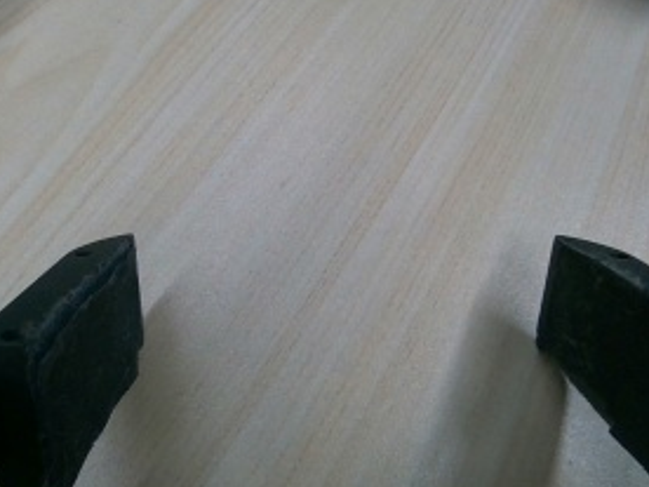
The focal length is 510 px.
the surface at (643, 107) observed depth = 14 centimeters
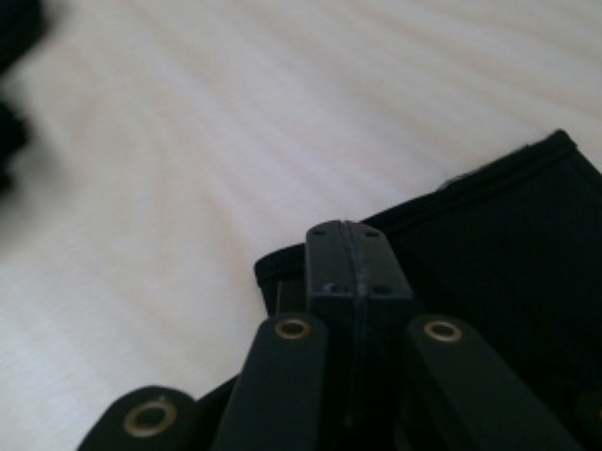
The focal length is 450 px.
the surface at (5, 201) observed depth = 13 centimeters
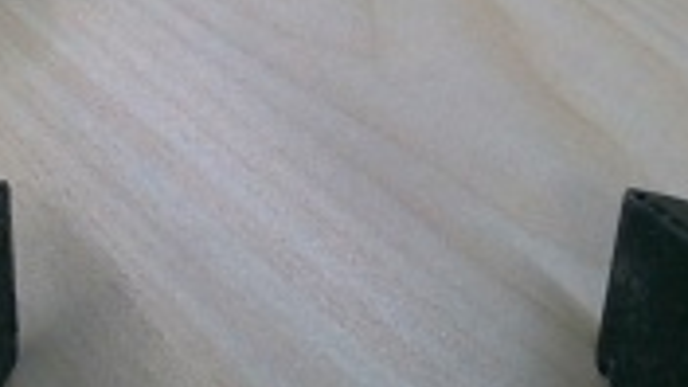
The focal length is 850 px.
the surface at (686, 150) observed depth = 13 centimeters
